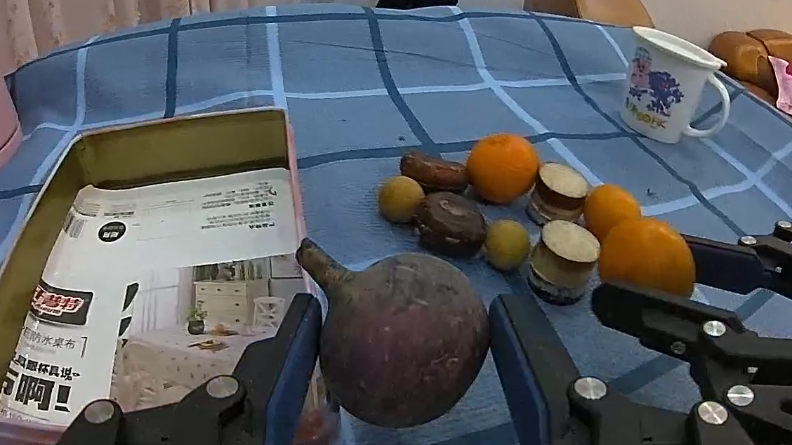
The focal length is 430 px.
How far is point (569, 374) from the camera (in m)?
0.081
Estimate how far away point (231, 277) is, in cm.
20.2
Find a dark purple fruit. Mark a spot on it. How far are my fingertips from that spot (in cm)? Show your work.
Where the fingertips would meet: at (401, 306), depth ≈ 13.1 cm
Dark purple fruit: at (403, 341), depth ≈ 9.4 cm
Ahead = object depth - fingertip depth = 9.4 - 13.1 = -3.7 cm
Right of the fingertips ≈ 0.1 cm
Down from the fingertips ≈ -0.1 cm
Distance = √(ahead² + right² + down²) = √((-3.7)² + 0.1² + (-0.1)²) = 3.7 cm
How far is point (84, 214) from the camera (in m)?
0.220
